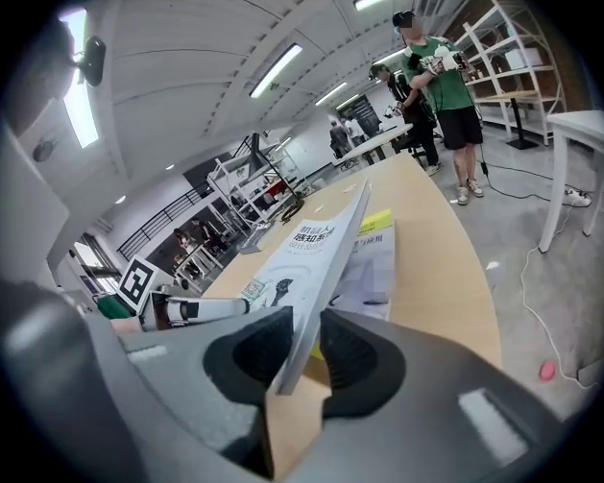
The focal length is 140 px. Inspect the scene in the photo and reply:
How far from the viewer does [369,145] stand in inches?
52.78

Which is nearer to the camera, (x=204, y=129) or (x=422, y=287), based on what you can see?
(x=422, y=287)

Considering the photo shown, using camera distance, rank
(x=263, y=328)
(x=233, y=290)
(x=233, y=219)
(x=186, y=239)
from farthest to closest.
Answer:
(x=233, y=219)
(x=186, y=239)
(x=233, y=290)
(x=263, y=328)

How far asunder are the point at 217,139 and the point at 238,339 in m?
3.939

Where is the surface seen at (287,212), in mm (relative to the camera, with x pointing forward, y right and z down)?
(850, -86, -171)

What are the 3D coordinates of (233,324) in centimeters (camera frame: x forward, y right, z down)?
(7.4, -3.9, 4.8)

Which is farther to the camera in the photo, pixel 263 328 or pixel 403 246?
pixel 403 246

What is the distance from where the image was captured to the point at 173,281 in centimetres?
17.9

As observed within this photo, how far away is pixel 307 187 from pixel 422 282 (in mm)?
3909

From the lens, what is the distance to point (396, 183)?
35.5 centimetres

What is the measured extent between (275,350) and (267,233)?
594mm

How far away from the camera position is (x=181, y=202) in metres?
6.278

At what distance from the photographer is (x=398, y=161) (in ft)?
1.553

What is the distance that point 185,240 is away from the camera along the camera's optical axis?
132.21 inches

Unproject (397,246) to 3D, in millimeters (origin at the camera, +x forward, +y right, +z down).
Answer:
(207, 152, 8)

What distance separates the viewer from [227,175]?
2.234 meters

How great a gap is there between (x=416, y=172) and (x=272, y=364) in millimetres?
519

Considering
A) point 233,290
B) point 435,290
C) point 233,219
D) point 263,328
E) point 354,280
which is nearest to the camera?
point 263,328

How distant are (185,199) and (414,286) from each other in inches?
365.43

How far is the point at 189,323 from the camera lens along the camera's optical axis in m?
0.140

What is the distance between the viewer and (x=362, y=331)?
67mm

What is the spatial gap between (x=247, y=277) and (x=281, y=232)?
0.821 ft
